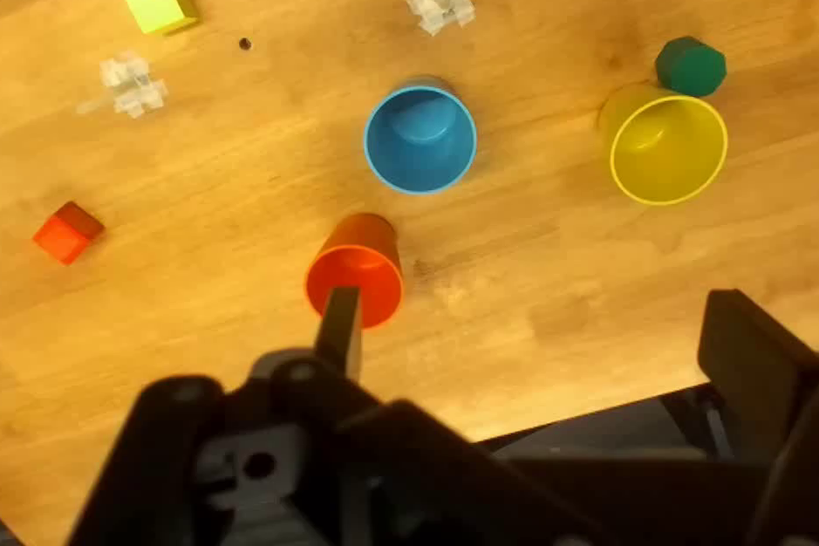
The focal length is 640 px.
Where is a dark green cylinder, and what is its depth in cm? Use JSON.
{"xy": [691, 68], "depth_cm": 45.2}
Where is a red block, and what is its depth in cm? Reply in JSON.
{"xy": [67, 233], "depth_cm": 54.3}
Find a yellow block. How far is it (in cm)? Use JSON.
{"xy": [160, 7], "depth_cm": 45.9}
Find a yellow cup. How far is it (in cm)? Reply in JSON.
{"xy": [664, 149], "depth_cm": 50.1}
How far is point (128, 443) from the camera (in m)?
0.10
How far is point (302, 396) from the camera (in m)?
0.11
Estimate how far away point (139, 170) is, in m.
0.55
